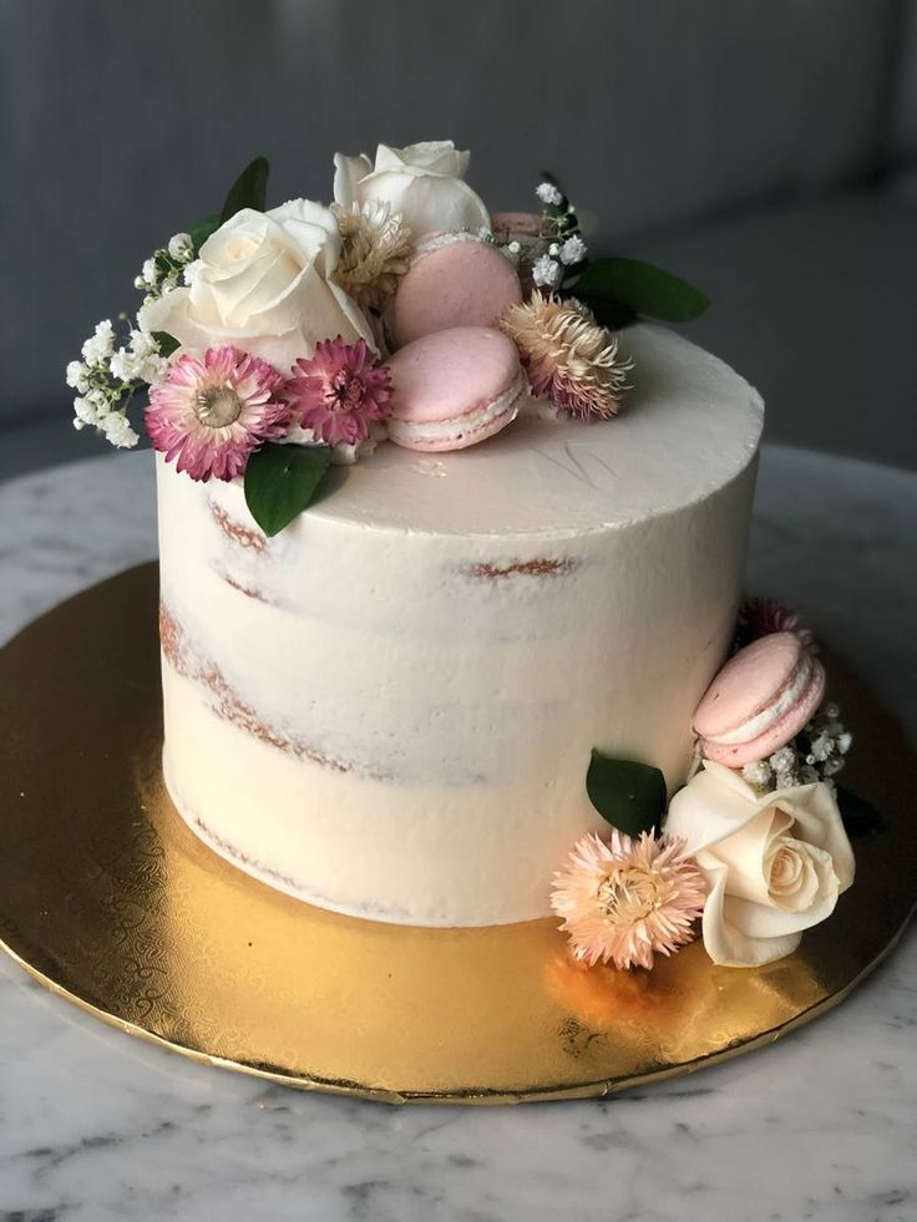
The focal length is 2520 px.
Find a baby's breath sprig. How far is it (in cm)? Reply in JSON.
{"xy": [557, 238], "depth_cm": 78.2}
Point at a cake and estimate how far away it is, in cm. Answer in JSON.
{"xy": [467, 578], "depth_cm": 69.5}
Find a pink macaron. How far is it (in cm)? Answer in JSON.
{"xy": [454, 389], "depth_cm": 71.6}
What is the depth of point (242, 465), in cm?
70.0
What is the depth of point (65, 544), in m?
0.984
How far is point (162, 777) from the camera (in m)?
0.814
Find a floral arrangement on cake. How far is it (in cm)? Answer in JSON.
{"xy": [360, 325], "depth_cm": 71.4}
